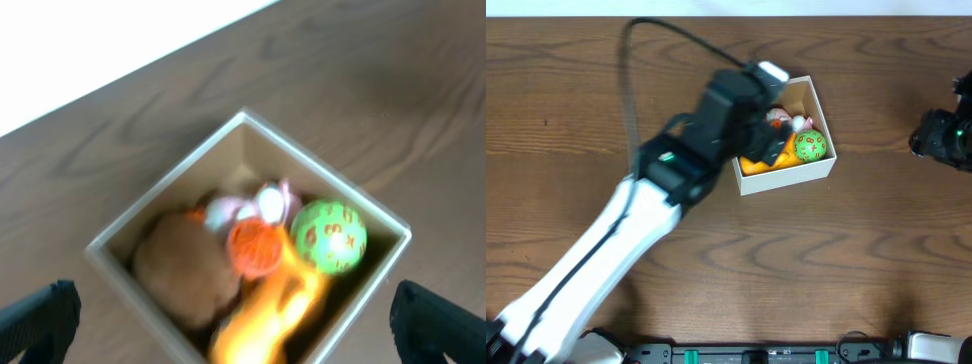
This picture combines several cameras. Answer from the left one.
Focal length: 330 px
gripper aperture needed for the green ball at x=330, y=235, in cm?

6.3

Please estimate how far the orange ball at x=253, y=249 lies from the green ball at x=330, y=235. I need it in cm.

6.7

